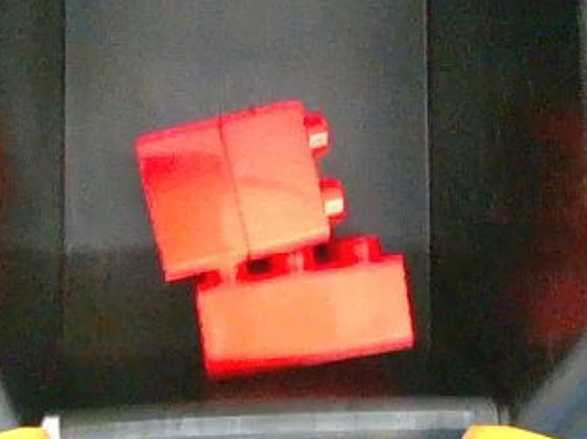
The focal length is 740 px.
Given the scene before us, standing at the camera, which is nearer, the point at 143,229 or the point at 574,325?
the point at 574,325

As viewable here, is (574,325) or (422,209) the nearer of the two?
(574,325)

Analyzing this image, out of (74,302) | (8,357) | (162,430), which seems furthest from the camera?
(74,302)

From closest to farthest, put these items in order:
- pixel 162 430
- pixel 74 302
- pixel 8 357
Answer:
pixel 8 357 → pixel 162 430 → pixel 74 302

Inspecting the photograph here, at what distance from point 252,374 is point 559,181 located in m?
0.078

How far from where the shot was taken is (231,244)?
6.46 inches

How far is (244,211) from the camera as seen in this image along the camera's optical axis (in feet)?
0.540

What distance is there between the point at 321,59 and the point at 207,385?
0.091 meters

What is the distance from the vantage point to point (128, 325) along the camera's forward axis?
0.191m

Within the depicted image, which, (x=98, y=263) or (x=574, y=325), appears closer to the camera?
(x=574, y=325)

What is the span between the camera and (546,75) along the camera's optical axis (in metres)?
0.144

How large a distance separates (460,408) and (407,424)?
0.012 m

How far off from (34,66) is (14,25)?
0.020 m

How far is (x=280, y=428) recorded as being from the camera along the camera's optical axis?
0.519 feet

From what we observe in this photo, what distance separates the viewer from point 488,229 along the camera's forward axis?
0.558ft

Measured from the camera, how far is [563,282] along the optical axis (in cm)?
14.0

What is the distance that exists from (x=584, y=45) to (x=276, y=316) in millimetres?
83

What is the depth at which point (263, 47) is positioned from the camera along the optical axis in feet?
0.643

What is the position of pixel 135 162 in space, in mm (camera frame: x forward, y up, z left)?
(191, 15, 41)

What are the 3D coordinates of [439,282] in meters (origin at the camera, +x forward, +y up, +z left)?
(0.197, -0.016, -0.038)

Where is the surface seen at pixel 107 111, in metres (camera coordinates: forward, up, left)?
(0.189, 0.028, 0.049)

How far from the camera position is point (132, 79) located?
0.625ft

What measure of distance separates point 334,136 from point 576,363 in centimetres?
8.8
